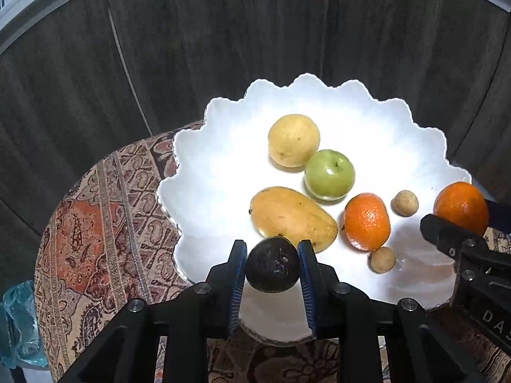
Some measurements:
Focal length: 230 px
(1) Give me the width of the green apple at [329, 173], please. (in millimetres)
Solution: Best guess: 47 mm.
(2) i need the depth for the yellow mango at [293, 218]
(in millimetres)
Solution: The yellow mango at [293, 218] sits about 171 mm away.
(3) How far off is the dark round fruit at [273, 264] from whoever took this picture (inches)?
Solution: Maybe 4.0 in.
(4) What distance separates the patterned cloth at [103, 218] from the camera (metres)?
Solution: It's 0.212 m away.
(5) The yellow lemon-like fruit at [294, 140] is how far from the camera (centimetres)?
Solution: The depth is 20.9 cm.
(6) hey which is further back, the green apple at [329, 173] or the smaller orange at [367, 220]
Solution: The green apple sits farther back.
